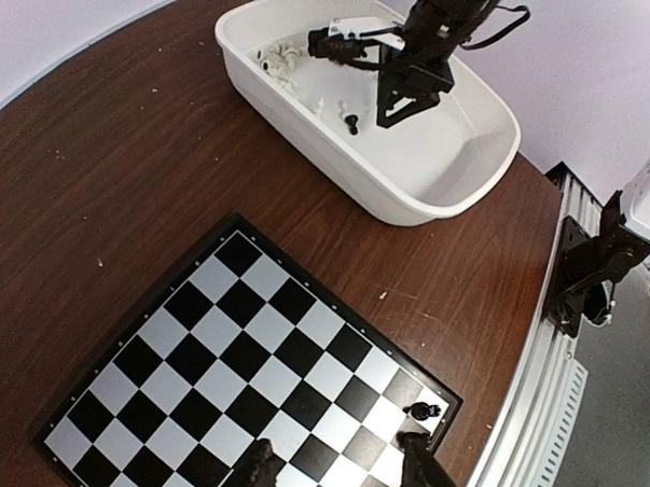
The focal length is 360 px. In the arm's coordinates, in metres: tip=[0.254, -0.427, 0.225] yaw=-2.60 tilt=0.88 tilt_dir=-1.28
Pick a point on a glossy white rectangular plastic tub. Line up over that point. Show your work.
Glossy white rectangular plastic tub: at (414, 172)
Going straight down, the gripper lands at: (269, 431)
Error right in the picture ≈ 0.152 m
Error up in the picture ≈ 0.290 m
Picture right, in the arm's axes = (cos(yaw), sin(yaw)) = (cos(-2.60), sin(-2.60)) = (-0.857, -0.516)
Picture up, in the arm's axes = (-sin(yaw), cos(yaw)) = (0.516, -0.857)
Move = error right · picture right + error up · picture up = 0.152 · (-0.857, -0.516) + 0.290 · (0.516, -0.857) = (0.019, -0.327) m
Goal = tip + move = (0.254, -0.427) + (0.019, -0.327) = (0.273, -0.754) m
Distance to move = √(0.019² + (-0.327)²) = 0.328 m
Lined up to begin with (within 0.02 m)? 0.328 ≥ 0.02, so no
